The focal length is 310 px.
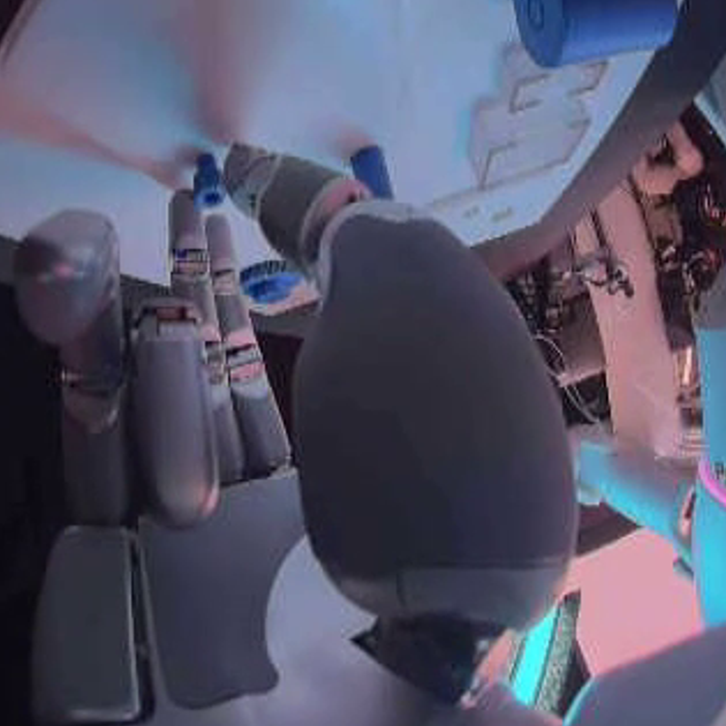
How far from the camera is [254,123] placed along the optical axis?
0.320ft

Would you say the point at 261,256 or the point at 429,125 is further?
the point at 261,256

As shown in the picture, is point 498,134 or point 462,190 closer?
point 498,134

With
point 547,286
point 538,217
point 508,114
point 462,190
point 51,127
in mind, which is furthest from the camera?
point 547,286

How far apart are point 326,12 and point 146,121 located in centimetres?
7.0

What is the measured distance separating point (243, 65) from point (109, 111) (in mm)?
49

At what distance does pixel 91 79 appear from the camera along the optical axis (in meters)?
0.051

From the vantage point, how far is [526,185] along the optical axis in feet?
0.751

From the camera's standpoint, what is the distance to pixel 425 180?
19.0cm

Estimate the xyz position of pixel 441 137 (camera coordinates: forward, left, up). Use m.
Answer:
(0.150, -0.047, 0.096)

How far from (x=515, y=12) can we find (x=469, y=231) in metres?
0.222

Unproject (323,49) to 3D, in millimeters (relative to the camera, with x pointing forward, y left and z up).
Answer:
(80, 9, 82)

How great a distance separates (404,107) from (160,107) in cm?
10.3

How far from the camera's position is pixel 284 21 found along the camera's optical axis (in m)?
0.066

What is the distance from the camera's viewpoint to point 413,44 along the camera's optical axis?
0.089 metres

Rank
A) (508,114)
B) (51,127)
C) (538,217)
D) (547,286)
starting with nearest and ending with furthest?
1. (51,127)
2. (508,114)
3. (538,217)
4. (547,286)

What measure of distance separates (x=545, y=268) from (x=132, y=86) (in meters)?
0.806

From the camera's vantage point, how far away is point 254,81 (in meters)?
0.081

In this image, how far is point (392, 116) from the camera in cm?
12.3

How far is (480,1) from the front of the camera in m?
0.077

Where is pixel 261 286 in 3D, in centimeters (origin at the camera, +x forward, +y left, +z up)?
(25.5, 8.8, 5.2)

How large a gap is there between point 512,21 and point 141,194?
17.6 cm

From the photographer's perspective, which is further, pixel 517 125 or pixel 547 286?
pixel 547 286
